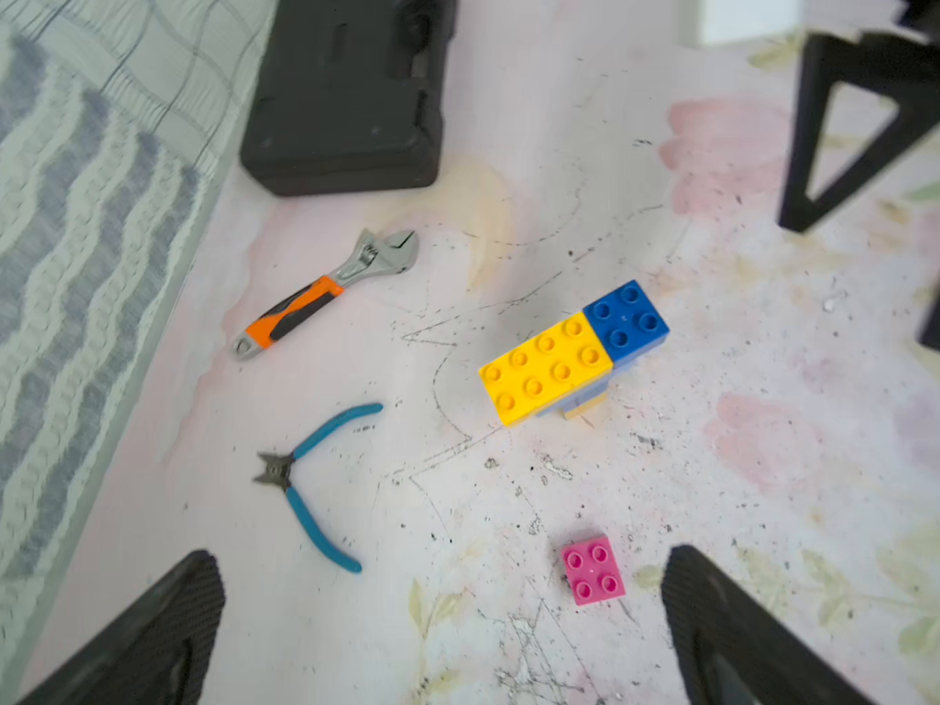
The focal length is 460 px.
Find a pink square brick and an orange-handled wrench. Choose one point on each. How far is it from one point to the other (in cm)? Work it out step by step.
Pink square brick: pixel (591, 561), depth ~ 29.6 cm
Orange-handled wrench: pixel (380, 258), depth ~ 41.8 cm
Gap in the image plane ~ 24.7 cm
Depth gap = 41.8 - 29.6 = 12.2 cm
Distance = sqrt(gap in the image plane**2 + depth gap**2) = sqrt(24.7**2 + 12.2**2) = 27.5 cm
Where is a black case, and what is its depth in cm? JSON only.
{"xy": [343, 128], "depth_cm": 40.5}
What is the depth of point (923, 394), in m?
0.292
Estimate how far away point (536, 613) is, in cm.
31.3
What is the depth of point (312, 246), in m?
0.457
